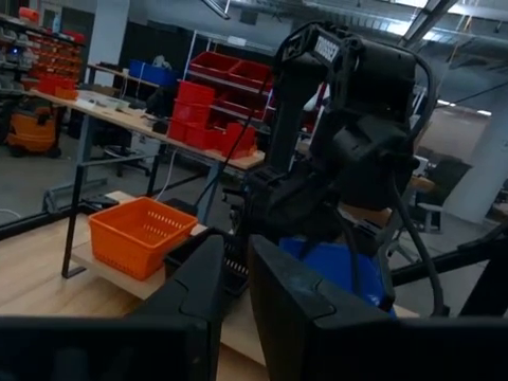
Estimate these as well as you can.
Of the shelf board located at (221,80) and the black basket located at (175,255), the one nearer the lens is the black basket.
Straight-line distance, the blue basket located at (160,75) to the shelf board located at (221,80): 1.1 m.
